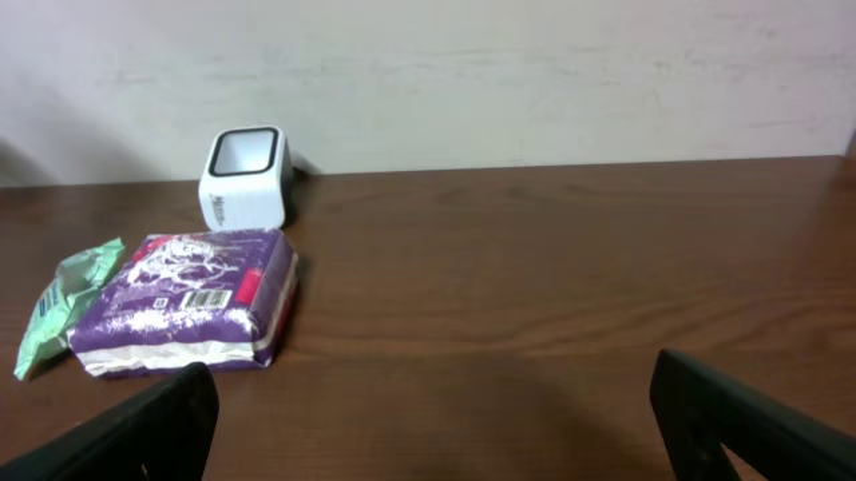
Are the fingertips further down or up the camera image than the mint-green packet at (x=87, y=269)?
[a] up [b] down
[b]

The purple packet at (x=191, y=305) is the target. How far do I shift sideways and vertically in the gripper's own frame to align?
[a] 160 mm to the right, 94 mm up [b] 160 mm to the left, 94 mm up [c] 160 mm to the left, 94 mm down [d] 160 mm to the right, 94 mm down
[c]

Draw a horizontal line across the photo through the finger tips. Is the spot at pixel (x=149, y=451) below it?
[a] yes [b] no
[a]

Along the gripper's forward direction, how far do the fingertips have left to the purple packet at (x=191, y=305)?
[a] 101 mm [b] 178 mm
[b]

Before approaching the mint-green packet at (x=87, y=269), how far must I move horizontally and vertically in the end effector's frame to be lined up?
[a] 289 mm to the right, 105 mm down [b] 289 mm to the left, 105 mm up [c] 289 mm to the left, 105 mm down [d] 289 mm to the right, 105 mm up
[c]

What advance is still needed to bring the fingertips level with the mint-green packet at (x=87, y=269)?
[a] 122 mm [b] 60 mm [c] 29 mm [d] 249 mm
[d]

